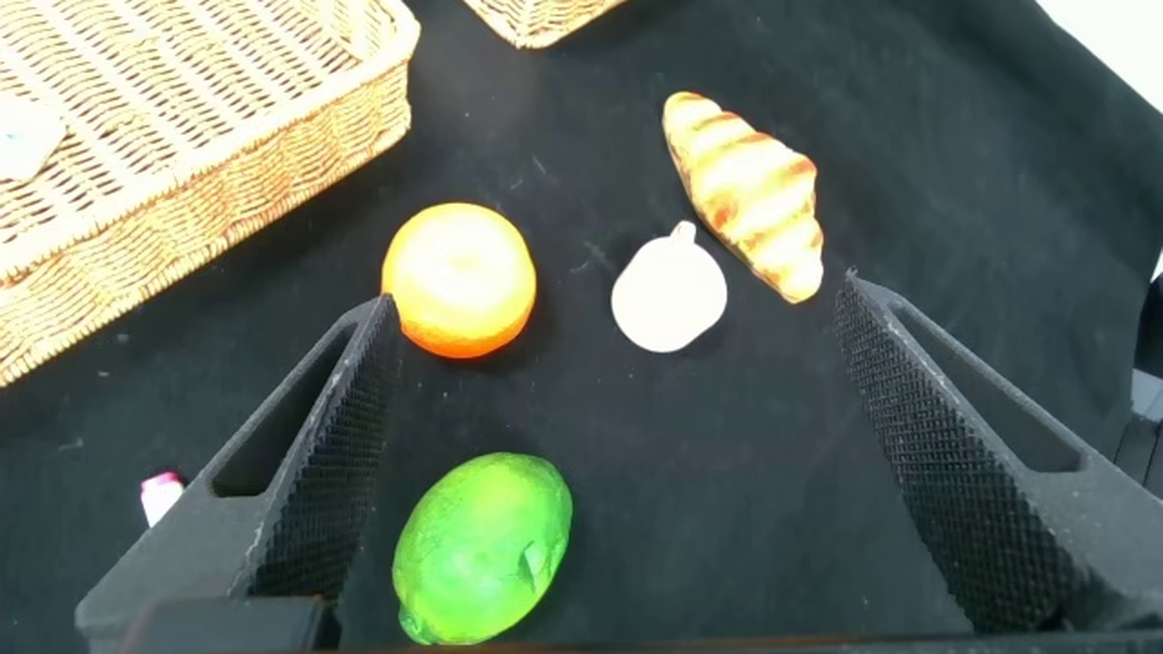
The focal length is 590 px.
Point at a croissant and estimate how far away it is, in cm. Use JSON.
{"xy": [749, 178], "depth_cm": 34.8}
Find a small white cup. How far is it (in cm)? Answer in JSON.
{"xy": [667, 298], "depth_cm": 30.6}
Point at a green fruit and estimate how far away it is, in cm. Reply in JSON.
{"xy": [486, 529], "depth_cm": 22.0}
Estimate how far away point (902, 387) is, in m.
0.100
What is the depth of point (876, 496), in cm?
33.6
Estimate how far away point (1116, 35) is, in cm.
57.1
